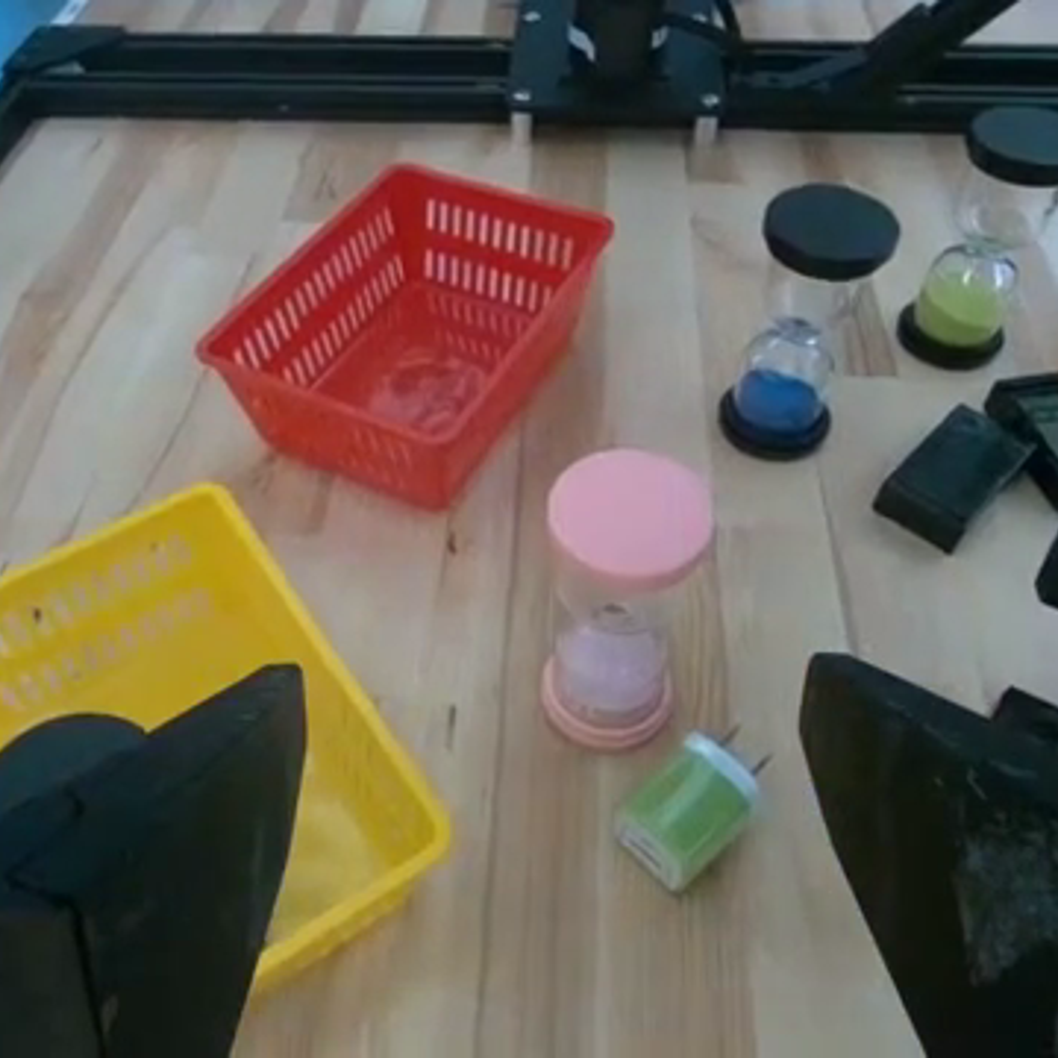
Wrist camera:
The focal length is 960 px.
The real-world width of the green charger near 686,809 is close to 2.9 cm.
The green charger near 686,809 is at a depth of 27.5 cm.
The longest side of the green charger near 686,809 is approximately 4.2 cm.
